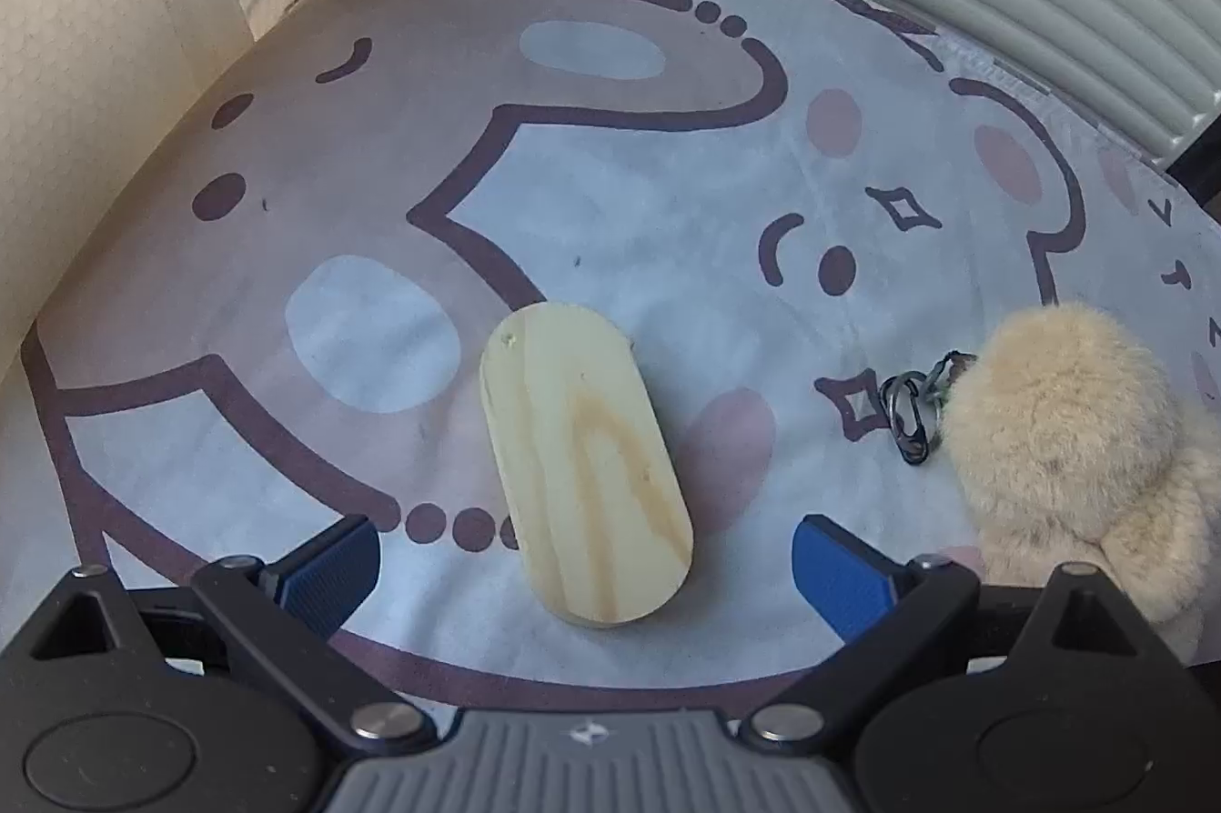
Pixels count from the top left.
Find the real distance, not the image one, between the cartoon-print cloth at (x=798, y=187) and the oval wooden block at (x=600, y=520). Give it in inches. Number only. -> 6
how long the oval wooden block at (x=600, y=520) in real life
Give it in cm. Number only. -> 9
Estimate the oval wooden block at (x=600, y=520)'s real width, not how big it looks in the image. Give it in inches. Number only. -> 2
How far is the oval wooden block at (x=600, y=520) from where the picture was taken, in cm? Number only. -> 17
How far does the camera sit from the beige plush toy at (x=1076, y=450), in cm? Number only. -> 15
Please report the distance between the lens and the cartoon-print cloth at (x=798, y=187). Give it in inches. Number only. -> 10
